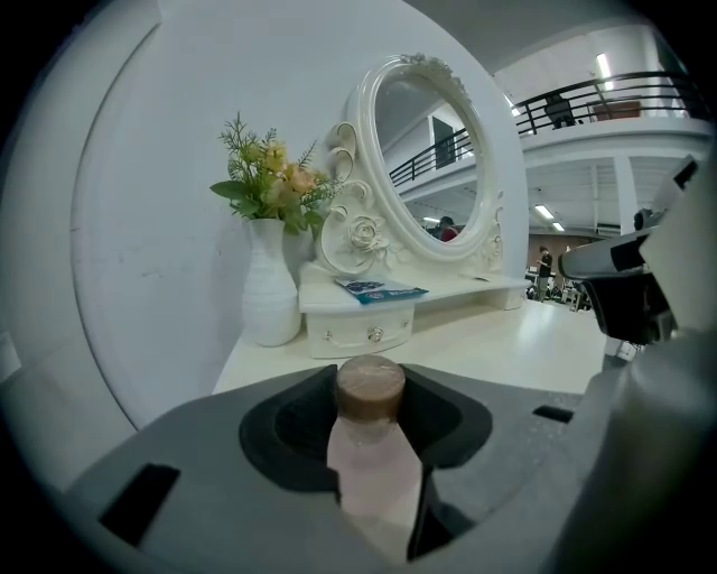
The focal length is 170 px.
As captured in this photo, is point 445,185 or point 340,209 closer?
point 340,209

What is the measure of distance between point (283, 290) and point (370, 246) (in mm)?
176

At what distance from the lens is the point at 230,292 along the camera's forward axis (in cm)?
28.5

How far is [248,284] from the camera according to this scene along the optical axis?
0.766 ft

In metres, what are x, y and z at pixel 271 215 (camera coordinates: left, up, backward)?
(0.130, 0.102, -0.223)

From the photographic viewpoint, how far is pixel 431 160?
342.2 centimetres

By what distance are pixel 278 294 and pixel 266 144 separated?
8.52 inches

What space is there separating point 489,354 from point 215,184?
46.2 centimetres

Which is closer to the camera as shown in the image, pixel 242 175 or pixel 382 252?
pixel 242 175

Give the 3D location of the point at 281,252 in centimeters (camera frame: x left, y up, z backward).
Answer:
(12.4, 5.1, -25.3)

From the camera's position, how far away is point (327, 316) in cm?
21.0

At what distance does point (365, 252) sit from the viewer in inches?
12.92

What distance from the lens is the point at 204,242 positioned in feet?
0.822

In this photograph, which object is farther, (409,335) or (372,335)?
(409,335)

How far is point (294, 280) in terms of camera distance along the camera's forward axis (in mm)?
305

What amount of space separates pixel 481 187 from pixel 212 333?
2.920 feet

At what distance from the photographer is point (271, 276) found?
23.8 centimetres

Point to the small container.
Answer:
(372, 454)
